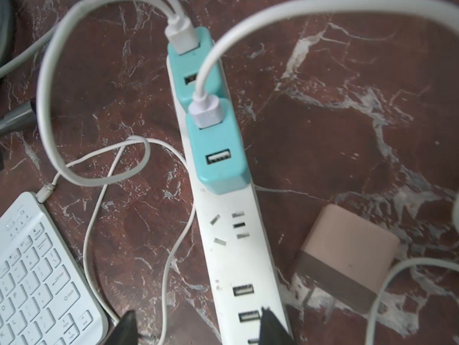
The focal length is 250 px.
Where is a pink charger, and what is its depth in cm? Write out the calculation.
Pixel: (347, 258)
Endpoints: (327, 292), (366, 220)
Span in the image = √((366 − 327)² + (292 − 220)²) = 82 px
True span ≈ 4.4 cm
Distance from the camera = focal length × true span / span in the image = 250 × 4.4 / 82 = 13.4 cm
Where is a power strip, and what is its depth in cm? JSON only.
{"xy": [236, 254], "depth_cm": 15.9}
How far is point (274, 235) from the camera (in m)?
0.178
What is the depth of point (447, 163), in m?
0.156
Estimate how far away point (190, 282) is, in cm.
19.0
